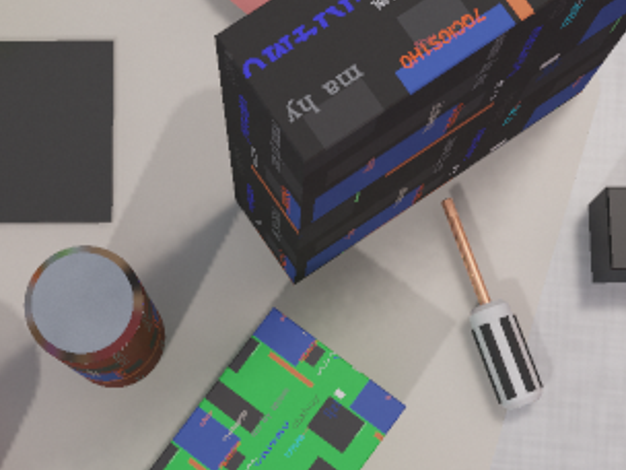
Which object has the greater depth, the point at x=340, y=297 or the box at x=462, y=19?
The point at x=340, y=297, it's more distant.
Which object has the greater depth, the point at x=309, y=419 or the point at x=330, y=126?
The point at x=309, y=419, it's more distant.
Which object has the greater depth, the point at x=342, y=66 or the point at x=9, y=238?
The point at x=9, y=238, it's more distant.
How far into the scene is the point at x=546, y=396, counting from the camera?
Around 74.1 centimetres.
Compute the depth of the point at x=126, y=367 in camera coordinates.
66.4 centimetres.
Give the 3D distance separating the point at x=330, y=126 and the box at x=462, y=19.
Just about 6.2 centimetres.
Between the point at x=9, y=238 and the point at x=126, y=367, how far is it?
approx 13.0 centimetres
